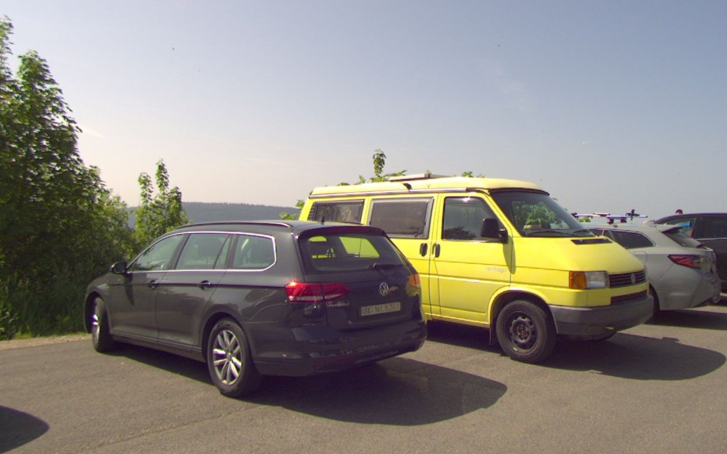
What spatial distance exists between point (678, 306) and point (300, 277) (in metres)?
6.26

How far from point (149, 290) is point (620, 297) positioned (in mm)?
4847

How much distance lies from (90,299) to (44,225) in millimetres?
4651

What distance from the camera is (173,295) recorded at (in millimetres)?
5477

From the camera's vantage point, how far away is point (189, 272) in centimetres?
543

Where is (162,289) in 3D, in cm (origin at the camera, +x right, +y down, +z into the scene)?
(-201, 60, 563)

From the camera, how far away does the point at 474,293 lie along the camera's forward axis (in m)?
6.47

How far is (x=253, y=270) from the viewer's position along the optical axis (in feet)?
15.6

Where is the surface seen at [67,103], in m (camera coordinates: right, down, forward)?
(-5.78, -2.32, 10.86)

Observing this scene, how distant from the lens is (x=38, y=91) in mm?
10441

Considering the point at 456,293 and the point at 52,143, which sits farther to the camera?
the point at 52,143

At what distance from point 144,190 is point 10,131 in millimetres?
5208

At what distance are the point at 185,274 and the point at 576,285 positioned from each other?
3.83m

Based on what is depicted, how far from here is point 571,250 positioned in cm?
582

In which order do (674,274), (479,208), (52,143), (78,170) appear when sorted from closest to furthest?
(479,208), (674,274), (52,143), (78,170)

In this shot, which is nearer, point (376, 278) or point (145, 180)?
point (376, 278)

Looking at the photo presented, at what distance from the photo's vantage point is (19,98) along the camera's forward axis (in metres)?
10.3

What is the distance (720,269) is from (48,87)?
1220cm

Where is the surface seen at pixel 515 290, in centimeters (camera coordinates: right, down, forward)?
(166, 67, 629)

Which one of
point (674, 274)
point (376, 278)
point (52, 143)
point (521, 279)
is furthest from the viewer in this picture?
point (52, 143)

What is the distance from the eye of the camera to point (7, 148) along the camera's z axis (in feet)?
34.6

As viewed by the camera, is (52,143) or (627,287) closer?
(627,287)

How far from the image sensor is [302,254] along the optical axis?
4.59 meters
